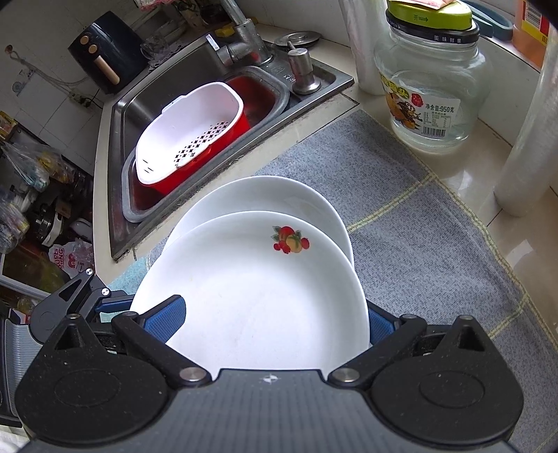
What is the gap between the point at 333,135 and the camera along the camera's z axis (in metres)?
0.27

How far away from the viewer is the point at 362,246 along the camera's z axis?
21.0cm

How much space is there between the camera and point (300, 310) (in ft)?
0.49

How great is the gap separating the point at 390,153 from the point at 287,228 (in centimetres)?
15.7

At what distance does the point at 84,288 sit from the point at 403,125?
13.22 inches

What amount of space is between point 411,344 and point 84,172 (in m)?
2.01

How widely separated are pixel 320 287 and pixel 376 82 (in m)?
0.27

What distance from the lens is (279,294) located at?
162mm

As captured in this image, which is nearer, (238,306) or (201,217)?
(238,306)

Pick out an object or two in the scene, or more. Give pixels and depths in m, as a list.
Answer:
- white perforated colander [188,139]: 0.474 m
- steel sink [146,105]: 0.668 m
- red basin [255,94]: 0.377 m

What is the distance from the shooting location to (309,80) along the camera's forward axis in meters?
0.31

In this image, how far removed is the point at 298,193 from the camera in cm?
21.2

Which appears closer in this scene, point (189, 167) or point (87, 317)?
point (87, 317)

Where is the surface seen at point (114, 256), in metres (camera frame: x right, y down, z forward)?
(-0.225, 0.024, 0.328)

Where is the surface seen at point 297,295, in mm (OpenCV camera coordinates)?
(17, 34, 155)

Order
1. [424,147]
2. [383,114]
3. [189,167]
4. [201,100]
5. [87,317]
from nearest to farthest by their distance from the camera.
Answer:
[87,317] → [424,147] → [383,114] → [189,167] → [201,100]

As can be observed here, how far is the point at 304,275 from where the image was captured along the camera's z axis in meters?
0.16

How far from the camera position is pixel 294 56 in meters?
0.28
